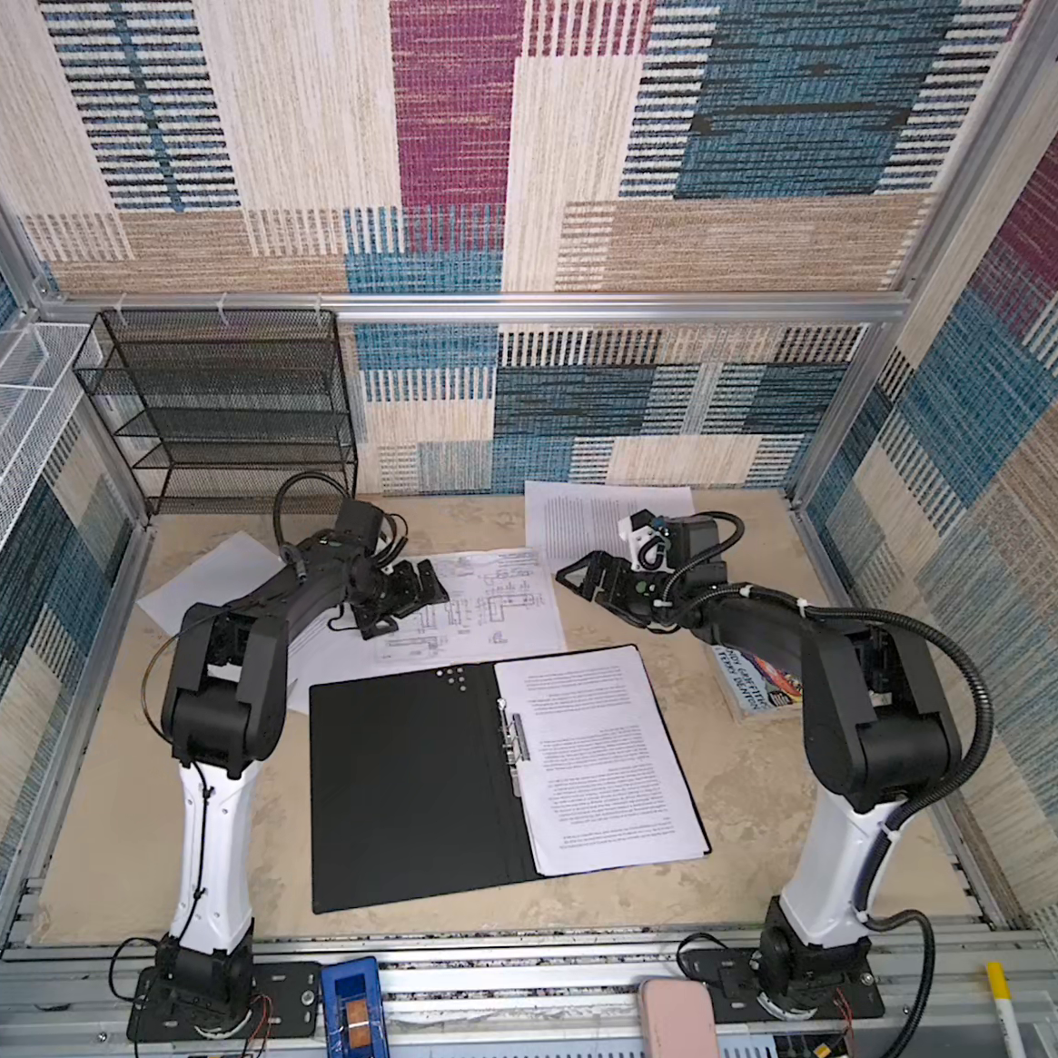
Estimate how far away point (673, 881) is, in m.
0.83
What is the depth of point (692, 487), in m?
1.26
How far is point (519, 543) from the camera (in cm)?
116.2
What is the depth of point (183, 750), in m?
0.60
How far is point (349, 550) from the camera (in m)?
0.80
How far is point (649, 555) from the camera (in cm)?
92.0
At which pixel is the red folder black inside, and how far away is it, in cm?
(370, 812), 87.5 cm
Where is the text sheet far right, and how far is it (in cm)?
(603, 783), 90.4 cm
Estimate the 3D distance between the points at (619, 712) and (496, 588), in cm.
27.3
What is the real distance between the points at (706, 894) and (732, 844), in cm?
7.6
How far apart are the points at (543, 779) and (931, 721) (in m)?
0.47
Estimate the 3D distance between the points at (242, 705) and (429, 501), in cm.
71.8
